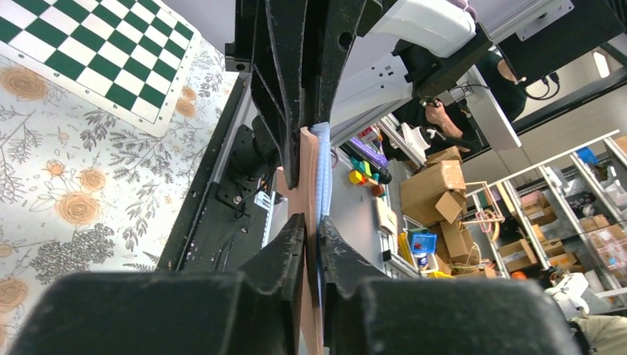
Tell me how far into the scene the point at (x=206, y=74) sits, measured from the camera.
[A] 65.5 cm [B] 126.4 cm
A
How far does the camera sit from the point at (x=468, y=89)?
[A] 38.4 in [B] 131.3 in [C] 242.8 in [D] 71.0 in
A
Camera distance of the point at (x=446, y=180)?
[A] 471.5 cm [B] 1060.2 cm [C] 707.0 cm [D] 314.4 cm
D
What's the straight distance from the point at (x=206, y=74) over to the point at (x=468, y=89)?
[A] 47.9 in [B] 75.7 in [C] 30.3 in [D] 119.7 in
C
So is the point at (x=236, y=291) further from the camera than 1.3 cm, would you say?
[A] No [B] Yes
B
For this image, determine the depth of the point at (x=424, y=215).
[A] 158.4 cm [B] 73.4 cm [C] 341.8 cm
C
